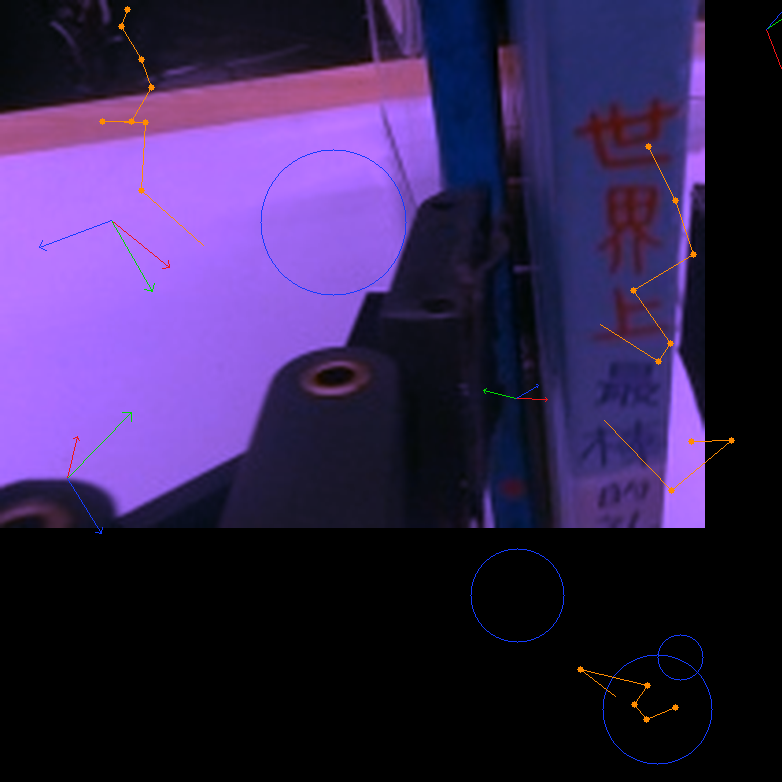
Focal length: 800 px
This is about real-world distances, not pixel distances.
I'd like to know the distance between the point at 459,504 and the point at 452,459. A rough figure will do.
5 millimeters
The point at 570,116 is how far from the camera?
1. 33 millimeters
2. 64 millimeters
2.
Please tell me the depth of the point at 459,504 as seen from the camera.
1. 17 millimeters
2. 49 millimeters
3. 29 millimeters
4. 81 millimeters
4.
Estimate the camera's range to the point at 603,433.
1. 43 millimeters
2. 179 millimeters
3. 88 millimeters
3.
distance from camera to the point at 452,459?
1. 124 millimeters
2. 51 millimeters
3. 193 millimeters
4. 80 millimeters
4.
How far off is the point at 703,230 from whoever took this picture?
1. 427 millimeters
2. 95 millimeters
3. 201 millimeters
2.
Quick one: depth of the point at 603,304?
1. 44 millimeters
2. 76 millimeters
2.
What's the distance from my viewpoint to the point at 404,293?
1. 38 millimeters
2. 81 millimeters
2.
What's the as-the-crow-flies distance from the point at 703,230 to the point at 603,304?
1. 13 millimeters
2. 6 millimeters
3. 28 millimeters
3.
